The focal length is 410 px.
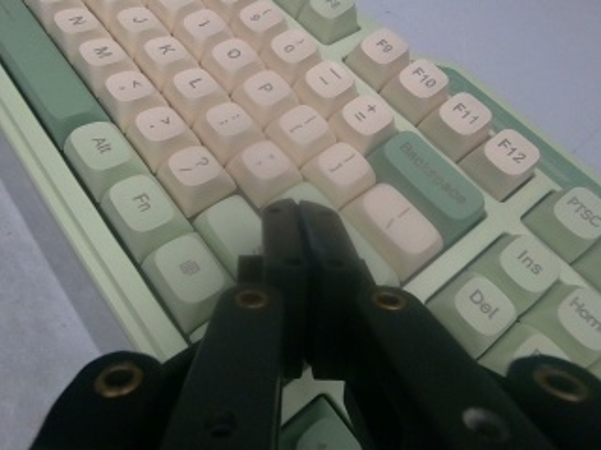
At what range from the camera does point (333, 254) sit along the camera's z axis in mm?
80

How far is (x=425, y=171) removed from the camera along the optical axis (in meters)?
0.127

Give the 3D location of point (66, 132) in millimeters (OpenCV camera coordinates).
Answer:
(-71, -28, 118)

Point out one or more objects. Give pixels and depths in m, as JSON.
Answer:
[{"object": "keys", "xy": [241, 113], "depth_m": 0.129}]

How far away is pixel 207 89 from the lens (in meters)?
0.131

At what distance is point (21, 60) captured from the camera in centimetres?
12.4

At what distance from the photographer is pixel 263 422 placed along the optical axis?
4.8cm

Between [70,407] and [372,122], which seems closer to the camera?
[70,407]

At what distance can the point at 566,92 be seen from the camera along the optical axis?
0.226 m

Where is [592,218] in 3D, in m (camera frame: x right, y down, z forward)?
(0.084, -0.002, 0.126)

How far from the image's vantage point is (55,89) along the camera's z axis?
0.121 m

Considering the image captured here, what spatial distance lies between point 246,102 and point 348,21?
57 millimetres

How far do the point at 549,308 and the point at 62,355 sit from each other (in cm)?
13.5

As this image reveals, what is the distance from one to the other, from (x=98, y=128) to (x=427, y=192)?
3.91 inches

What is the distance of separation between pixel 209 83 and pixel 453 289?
9.8cm

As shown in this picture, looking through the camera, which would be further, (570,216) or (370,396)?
(570,216)

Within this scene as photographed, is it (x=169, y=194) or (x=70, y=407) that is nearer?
(x=70, y=407)

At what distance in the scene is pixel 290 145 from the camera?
12.8 cm
